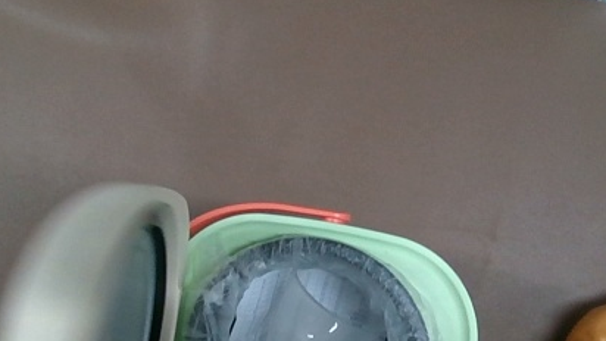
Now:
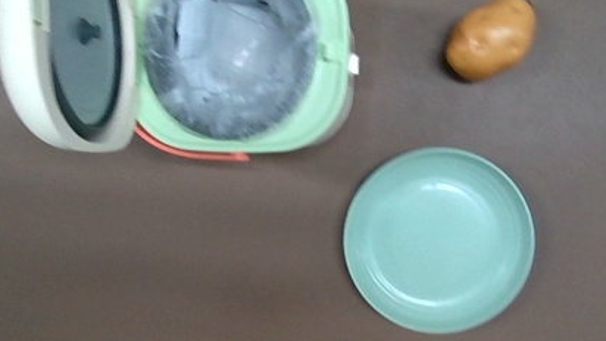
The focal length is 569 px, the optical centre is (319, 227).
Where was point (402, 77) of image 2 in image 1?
out of view
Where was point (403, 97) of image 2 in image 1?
out of view
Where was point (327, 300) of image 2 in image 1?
out of view
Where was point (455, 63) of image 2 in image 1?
out of view
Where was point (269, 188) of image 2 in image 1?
out of view
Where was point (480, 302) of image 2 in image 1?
out of view
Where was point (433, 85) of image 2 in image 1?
out of view
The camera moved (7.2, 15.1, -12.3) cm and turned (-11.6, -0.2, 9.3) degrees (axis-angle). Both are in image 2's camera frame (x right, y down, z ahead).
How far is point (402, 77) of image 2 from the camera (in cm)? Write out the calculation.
In image 1: out of view, so can't triangulate
Depth by eye: about 60.6 cm
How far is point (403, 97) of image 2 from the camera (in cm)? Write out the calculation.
In image 1: out of view, so can't triangulate
Depth by eye: about 60.9 cm
